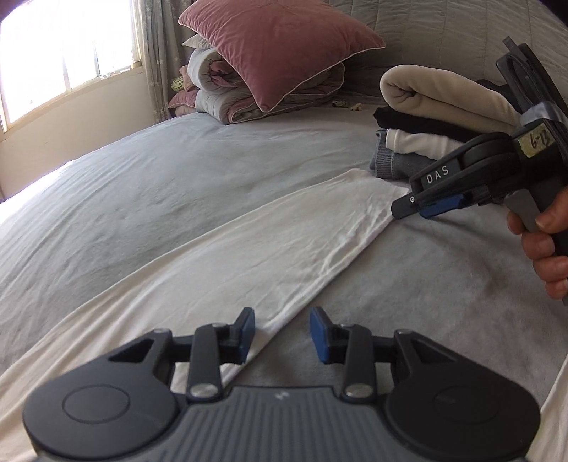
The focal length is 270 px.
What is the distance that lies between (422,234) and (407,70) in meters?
0.196

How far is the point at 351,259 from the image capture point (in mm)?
204

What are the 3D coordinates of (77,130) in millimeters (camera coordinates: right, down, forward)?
(-1666, -977, 1523)

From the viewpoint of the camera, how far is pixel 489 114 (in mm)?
202

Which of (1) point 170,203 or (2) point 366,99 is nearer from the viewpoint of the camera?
(1) point 170,203

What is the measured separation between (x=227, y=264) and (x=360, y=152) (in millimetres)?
295

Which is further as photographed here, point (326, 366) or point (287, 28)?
point (287, 28)

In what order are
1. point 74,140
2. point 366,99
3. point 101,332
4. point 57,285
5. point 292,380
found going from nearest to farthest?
point 292,380
point 101,332
point 57,285
point 366,99
point 74,140

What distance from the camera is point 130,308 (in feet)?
0.601

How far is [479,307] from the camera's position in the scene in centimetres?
14.4

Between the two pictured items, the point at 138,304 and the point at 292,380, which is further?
the point at 138,304

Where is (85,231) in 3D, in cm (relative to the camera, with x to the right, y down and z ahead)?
(-27.9, -2.7, 30.1)

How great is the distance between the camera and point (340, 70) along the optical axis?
0.748m

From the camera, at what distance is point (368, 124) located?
536 mm

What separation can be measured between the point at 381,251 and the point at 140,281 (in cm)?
20.6

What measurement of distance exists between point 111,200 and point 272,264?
339 mm

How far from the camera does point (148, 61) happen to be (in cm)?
147.9

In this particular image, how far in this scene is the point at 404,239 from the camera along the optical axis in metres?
0.215

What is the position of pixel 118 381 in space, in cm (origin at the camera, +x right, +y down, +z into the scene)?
(-4.5, 3.6, 5.7)

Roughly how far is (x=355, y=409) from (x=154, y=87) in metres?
2.276

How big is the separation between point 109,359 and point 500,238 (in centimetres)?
30.5

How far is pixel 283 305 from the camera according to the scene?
17.4cm

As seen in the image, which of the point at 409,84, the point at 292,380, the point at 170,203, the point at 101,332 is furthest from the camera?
the point at 170,203
